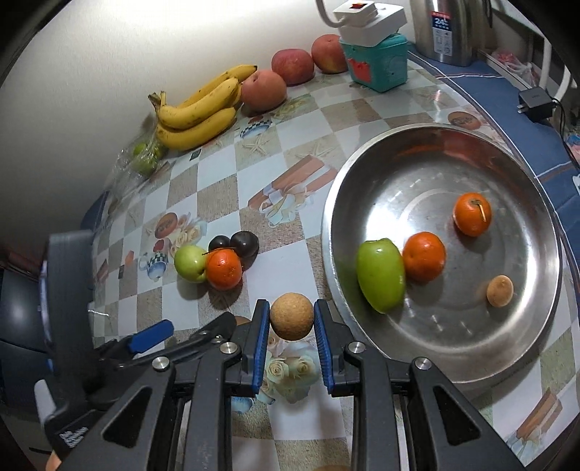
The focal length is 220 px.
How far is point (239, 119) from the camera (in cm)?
32.7
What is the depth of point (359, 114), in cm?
23.5
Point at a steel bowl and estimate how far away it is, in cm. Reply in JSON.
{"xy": [399, 187], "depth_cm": 18.8}
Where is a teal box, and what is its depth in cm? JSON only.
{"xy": [379, 67], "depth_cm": 20.2}
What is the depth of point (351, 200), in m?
0.182
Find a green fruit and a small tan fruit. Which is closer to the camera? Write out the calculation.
Green fruit: pixel (379, 260), depth ≈ 14.4 cm
Small tan fruit: pixel (290, 311), depth ≈ 10.9 cm
Compare the depths: 10.9 < 14.4
Closer: small tan fruit
